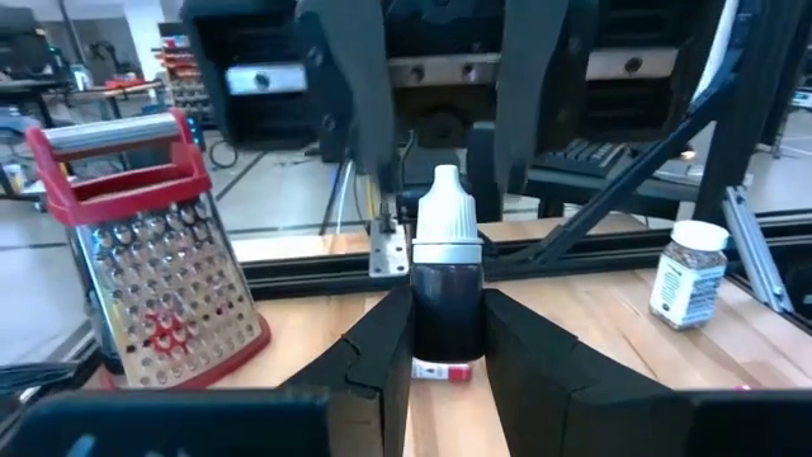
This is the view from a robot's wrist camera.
If a robot asked for the rightmost of the metal grater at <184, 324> and the dropper bottle at <447, 245> picked the metal grater, did it make a mistake?

yes

Starting at the camera, which would the arm touch after the longer straight move, the metal grater or the dropper bottle at <447, 245>?

the metal grater

If the metal grater's image x-coordinate (increasing rightward) were mistakenly reported using the dropper bottle at <447, 245>'s, would the value be too small or too large?

too large

Advising a photographer using on-camera flash on two matching objects: which risks being underexposed, the dropper bottle at <447, 245> or the metal grater?

the metal grater

If the image were displayed upside down on a monitor, which of the dropper bottle at <447, 245> or the metal grater would a viewer see further down the screen?

the dropper bottle

